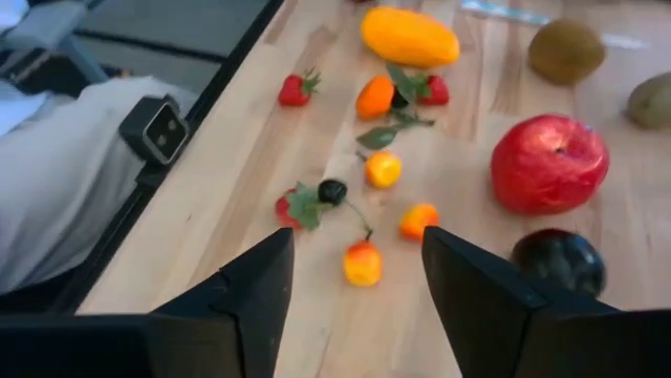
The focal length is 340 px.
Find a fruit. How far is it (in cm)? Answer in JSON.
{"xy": [550, 162], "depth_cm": 23.9}
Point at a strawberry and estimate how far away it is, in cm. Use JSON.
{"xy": [299, 87], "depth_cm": 34.2}
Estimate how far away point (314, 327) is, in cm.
24.3
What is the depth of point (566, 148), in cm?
24.2
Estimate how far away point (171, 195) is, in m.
0.304
